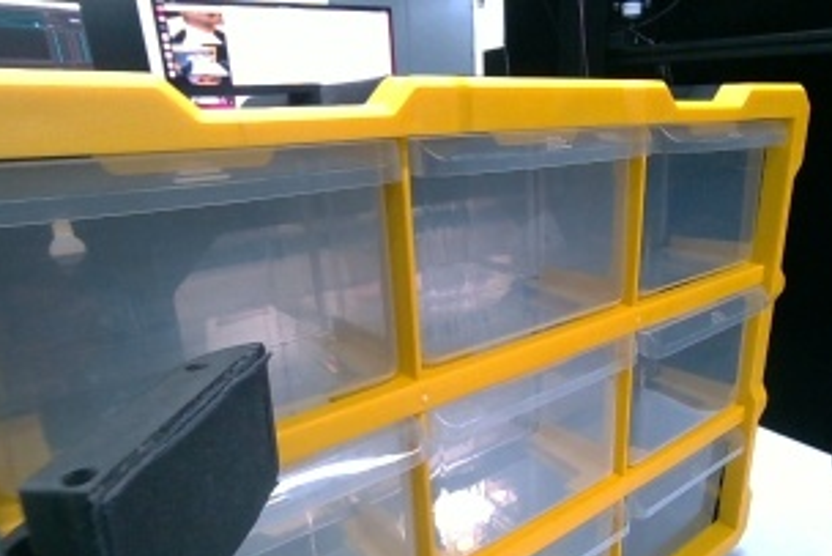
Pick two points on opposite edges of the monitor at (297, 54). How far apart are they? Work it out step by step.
Actual size ≈ 62.7 cm
Edges: (149, 54), (392, 54)
Size in pixels = 392 - 149 = 243 px
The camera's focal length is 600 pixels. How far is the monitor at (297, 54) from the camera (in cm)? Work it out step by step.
Depth = focal length * actual size / size in pixels = 600 * 62.7 / 243 = 154.8 cm
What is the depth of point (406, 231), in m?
0.192
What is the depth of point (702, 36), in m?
1.064
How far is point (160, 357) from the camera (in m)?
0.158
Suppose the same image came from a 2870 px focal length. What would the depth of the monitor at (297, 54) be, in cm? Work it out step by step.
Depth = focal length * actual size / size in pixels = 2870 * 62.7 / 243 = 740.5 cm
